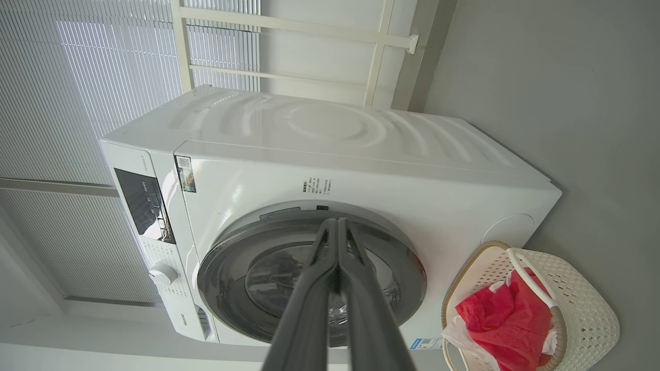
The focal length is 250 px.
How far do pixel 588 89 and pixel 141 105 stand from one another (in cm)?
148.3

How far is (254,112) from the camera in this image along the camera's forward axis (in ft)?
1.802

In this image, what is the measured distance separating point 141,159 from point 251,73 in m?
0.790

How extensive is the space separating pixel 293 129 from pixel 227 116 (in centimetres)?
14.1

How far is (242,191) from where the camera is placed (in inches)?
16.48

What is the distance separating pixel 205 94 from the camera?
62.2 cm

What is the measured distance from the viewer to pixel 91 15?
932 millimetres

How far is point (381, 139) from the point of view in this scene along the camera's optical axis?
0.507 meters

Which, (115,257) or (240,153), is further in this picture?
(115,257)

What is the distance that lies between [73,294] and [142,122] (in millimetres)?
2144

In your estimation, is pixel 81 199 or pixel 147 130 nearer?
pixel 147 130

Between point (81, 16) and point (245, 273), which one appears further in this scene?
point (81, 16)

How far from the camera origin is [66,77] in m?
1.043

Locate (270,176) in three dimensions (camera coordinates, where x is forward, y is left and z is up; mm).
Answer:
(406, 92, 14)

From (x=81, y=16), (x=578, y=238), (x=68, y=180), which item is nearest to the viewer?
(x=578, y=238)

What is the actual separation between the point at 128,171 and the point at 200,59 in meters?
0.848

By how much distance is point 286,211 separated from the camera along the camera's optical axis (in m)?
0.427

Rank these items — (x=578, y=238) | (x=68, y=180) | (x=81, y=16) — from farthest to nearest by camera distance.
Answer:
1. (x=68, y=180)
2. (x=81, y=16)
3. (x=578, y=238)

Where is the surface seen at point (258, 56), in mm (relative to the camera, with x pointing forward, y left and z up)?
(1039, 287, 534)

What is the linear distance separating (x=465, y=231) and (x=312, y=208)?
293 millimetres

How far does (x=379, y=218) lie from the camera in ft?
1.453

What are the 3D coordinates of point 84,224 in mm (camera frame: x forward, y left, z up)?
(1408, 1399, -229)

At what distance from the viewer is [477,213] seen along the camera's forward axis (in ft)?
1.477
